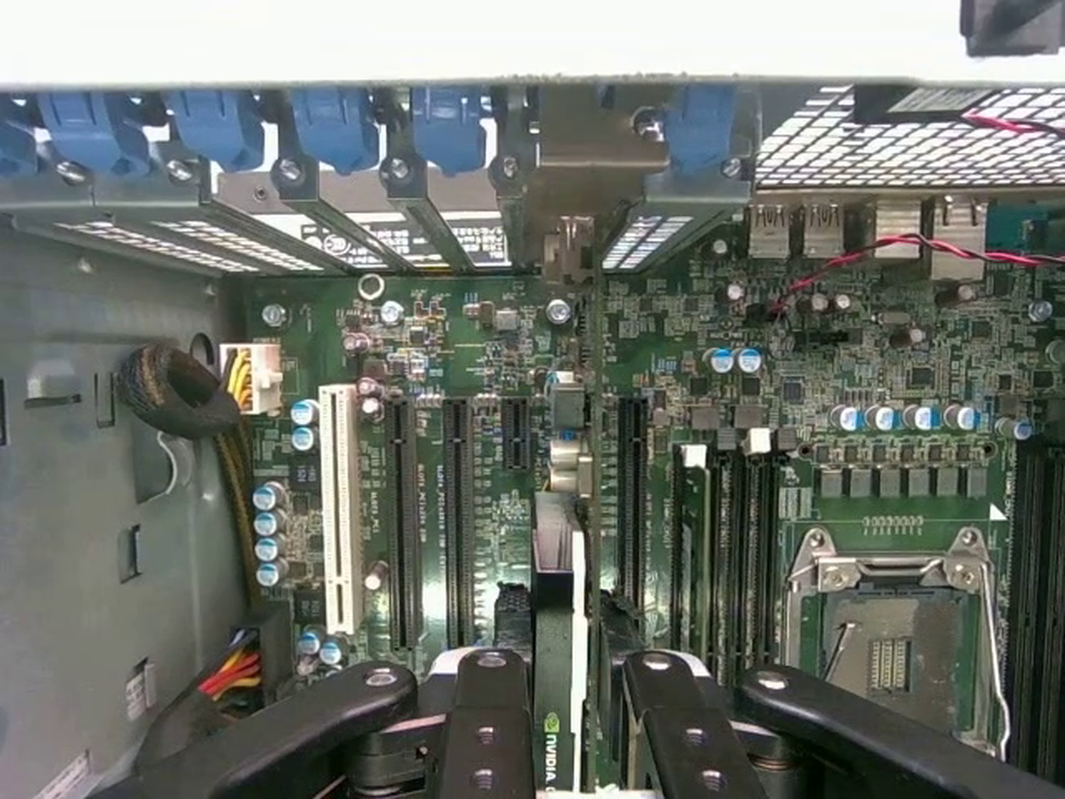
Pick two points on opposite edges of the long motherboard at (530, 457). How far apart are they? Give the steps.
Physical size ≈ 27.4 cm
Endpoints: (256, 428), (1013, 510)
Size in pixels = √((1013 − 256)² + (510 − 428)²) = 761 px
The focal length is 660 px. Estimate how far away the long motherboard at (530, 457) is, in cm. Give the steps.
Depth = focal length × physical size ÷ size in pixels = 660 × 27.4 ÷ 761 = 23.8 cm
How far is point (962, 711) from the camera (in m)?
0.239
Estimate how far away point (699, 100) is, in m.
0.105
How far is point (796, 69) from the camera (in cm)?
7.9
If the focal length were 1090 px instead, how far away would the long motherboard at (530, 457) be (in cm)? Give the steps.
Depth = focal length × physical size ÷ size in pixels = 1090 × 27.4 ÷ 761 = 39.2 cm
